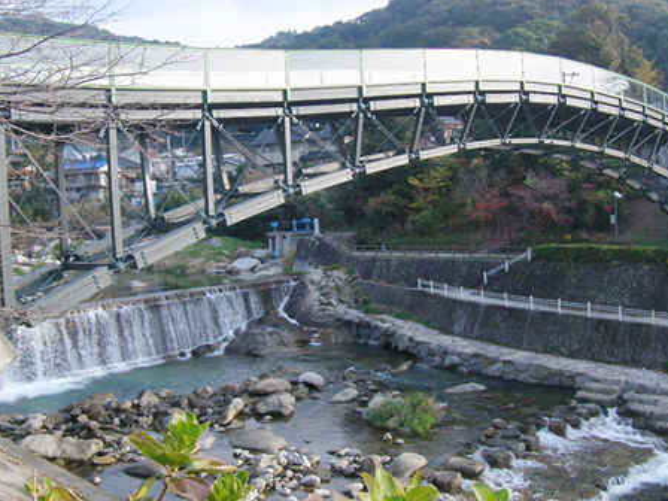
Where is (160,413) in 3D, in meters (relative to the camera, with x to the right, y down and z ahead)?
(-4.01, 3.77, 15.03)

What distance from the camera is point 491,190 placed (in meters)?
27.9

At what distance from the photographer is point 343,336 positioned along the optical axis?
918 inches

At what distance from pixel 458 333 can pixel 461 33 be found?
136 feet

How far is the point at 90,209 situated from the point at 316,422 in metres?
11.8

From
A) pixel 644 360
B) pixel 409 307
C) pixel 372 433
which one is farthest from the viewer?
pixel 409 307

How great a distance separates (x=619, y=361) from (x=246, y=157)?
1099 cm

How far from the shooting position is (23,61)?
8.98m

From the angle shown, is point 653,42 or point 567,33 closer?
point 567,33

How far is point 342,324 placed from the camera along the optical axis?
24.3 m

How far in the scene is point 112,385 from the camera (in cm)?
1791

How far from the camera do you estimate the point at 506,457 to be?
1152 cm

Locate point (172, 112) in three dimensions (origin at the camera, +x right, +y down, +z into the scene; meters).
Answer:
(-2.79, -2.39, 11.00)

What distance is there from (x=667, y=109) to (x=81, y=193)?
22.2 meters

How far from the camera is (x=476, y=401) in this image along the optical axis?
1539 cm

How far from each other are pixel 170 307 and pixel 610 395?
14638 mm

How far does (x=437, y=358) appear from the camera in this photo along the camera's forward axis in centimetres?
1932

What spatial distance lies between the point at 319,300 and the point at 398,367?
7.75m

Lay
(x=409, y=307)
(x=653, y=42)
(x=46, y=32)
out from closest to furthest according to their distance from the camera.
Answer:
(x=46, y=32) → (x=409, y=307) → (x=653, y=42)

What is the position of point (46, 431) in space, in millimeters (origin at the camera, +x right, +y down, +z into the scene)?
(-6158, 3878, 14038)

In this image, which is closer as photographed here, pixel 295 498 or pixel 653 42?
pixel 295 498

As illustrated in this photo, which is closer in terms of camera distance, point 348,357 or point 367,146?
point 348,357

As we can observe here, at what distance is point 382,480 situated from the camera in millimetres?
2251
